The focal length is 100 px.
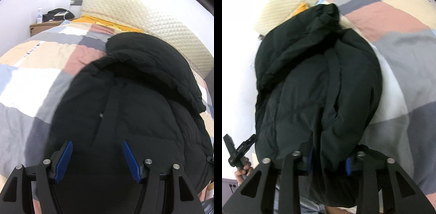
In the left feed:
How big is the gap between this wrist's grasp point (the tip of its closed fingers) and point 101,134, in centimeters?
2.9

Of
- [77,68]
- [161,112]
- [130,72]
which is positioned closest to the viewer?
[161,112]

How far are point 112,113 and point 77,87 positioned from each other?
8.0cm

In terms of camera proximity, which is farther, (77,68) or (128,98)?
(77,68)

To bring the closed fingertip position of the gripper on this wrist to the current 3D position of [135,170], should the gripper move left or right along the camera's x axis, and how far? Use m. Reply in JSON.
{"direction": "right", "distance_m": 0.035}

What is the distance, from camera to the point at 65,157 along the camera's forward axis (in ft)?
0.254

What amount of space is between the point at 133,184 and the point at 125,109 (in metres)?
0.142

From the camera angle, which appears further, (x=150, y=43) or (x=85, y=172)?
(x=150, y=43)

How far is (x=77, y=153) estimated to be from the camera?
12.4 centimetres

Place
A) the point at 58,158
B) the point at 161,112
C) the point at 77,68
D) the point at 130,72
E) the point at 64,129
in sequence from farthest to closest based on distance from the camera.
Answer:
1. the point at 77,68
2. the point at 130,72
3. the point at 161,112
4. the point at 64,129
5. the point at 58,158

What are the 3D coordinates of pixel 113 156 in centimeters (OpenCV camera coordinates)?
(1.0, 7.1, 13.4)

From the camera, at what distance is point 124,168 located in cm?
12.4

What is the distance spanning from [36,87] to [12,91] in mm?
84

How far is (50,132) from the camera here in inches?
5.07

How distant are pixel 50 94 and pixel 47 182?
22.4 centimetres

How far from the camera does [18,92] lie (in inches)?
7.85

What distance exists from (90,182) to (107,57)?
0.254 metres

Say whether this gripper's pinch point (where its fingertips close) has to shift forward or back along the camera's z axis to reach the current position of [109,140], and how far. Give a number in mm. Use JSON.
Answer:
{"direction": "forward", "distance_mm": 25}

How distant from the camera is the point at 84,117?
0.166 meters

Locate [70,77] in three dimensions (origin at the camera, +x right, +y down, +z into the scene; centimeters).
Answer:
(-10.5, -9.0, 27.8)

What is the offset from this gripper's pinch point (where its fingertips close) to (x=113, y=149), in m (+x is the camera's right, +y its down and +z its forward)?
(0.023, 0.018, 0.015)

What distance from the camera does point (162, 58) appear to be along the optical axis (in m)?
0.230

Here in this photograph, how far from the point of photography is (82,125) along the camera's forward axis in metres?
0.156

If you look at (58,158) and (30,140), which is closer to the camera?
(58,158)

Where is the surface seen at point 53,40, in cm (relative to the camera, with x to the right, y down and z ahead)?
(-28.2, -38.0, 41.1)

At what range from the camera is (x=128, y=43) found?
24.6cm

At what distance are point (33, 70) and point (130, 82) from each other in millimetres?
312
